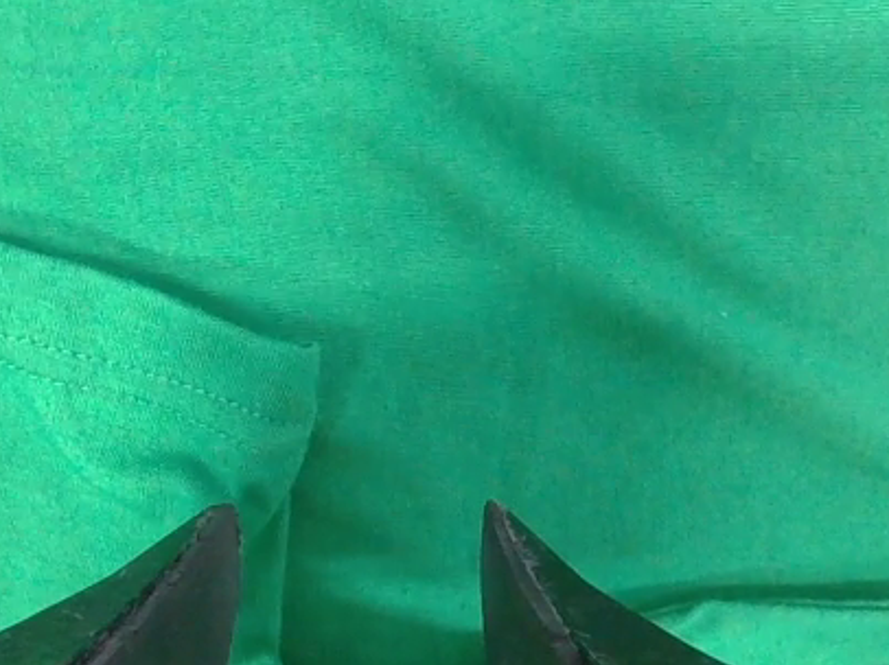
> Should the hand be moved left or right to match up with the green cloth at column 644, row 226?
The answer is right.
